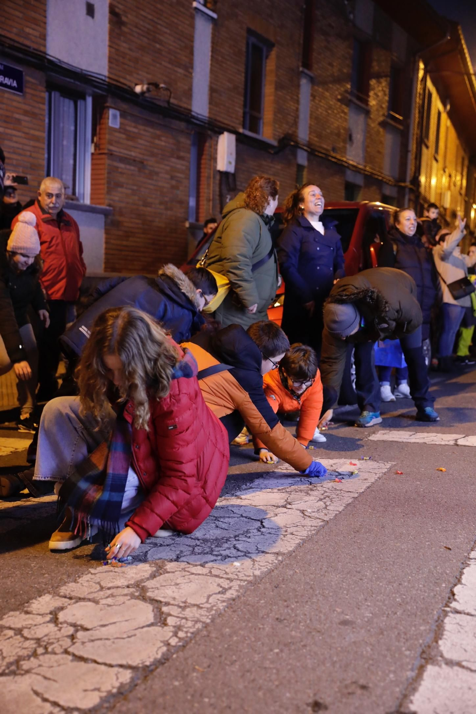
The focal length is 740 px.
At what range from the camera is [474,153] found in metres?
41.8

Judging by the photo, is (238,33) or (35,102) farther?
(238,33)

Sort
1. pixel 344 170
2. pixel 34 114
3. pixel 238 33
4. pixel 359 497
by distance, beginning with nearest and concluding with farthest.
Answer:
pixel 359 497, pixel 34 114, pixel 238 33, pixel 344 170

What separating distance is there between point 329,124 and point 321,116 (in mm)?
553

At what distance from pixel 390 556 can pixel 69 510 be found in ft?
4.74

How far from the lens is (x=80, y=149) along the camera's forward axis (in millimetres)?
11031

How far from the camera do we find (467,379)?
995cm

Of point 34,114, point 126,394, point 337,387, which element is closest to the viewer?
point 126,394

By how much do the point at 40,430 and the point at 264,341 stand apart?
5.23 ft

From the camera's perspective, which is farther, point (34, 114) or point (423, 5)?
point (423, 5)

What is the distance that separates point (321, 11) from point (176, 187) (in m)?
7.27

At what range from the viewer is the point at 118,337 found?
2955mm

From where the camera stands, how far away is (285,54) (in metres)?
15.7

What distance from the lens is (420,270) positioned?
7715mm

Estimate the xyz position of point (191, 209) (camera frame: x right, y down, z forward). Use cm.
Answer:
(-85, -270, 1352)

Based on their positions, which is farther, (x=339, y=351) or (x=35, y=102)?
(x=35, y=102)

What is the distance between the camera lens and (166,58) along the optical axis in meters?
12.2

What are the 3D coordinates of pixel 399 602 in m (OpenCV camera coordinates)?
(0.61, 0.94, 2.82)

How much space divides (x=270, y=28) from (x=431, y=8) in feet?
26.3

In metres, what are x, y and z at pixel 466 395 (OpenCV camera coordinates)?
(2.63, 0.44, 8.52)

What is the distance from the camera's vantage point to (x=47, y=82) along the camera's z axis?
10.4 m

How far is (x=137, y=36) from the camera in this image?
37.8 feet

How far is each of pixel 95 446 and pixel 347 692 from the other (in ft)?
5.78
